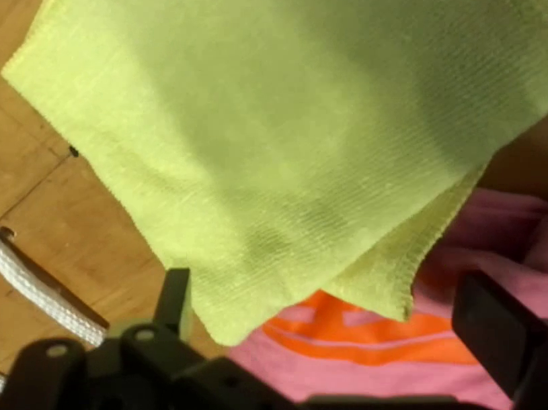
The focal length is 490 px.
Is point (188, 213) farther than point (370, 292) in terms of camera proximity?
Yes

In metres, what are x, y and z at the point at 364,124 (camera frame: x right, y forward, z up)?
(0.030, 0.167, 0.027)

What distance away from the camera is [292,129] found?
0.18 meters

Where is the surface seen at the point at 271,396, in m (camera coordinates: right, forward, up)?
(0.000, 0.087, -0.034)

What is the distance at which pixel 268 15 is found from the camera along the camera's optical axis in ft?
0.53

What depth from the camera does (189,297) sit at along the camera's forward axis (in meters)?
0.14

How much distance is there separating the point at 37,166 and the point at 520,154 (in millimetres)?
217

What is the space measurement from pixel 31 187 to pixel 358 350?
0.601 ft

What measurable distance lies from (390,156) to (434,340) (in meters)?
0.08

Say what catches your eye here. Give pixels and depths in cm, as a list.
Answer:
- yellow cloth (269,129): 18.0 cm

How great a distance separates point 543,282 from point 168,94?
0.14 meters

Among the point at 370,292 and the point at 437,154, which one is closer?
the point at 437,154

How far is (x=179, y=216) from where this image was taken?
20.7 centimetres

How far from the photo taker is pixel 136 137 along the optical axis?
191 mm

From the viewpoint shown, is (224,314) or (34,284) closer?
(224,314)

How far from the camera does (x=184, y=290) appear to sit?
139 millimetres

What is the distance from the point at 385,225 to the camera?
0.17 meters

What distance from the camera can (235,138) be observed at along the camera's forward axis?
7.25 inches
